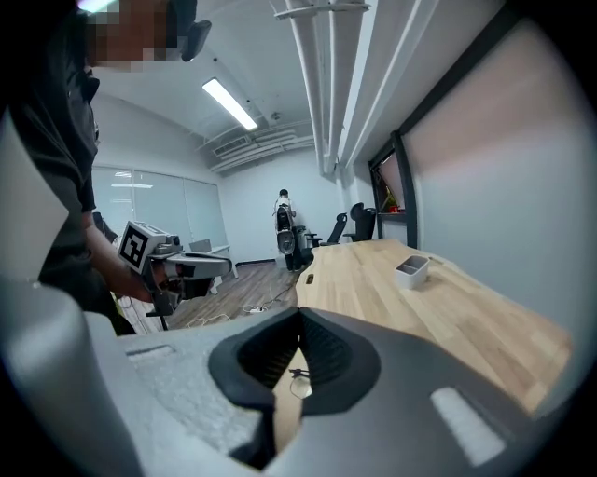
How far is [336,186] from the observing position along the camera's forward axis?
3.11 m

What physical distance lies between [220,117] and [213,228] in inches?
98.92

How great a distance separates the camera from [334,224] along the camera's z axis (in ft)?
10.66

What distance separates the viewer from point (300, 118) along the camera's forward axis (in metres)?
2.54

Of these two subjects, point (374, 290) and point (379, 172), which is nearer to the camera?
point (374, 290)

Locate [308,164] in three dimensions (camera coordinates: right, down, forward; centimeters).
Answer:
(19.3, -178.0, 312.0)

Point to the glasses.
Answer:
(297, 380)

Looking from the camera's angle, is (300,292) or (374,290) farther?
(300,292)

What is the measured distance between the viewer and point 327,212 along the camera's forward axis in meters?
3.23

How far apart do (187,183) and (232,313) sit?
9.155ft

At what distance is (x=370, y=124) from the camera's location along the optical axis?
105.8cm

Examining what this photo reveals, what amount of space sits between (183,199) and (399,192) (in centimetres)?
379.8

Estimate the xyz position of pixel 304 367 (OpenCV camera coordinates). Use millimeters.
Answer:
(10, 287, 248)

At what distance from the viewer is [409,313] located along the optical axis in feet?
1.06

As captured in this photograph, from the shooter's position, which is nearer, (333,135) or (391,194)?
(333,135)

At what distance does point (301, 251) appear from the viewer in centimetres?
281.8

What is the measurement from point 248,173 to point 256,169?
0.26m

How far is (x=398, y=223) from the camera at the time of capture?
1.60 metres
